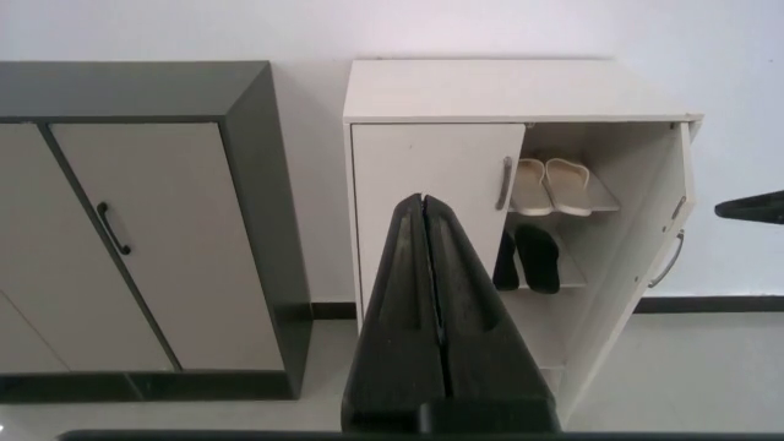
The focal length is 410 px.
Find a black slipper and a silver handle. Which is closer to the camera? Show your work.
Black slipper: pixel (537, 249), depth ≈ 93.7 cm
Silver handle: pixel (507, 159), depth ≈ 60.0 cm
Depths: 60.0 < 93.7
Closer: silver handle
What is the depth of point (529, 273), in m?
0.895
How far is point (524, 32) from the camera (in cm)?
76.7
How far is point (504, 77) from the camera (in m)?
0.699
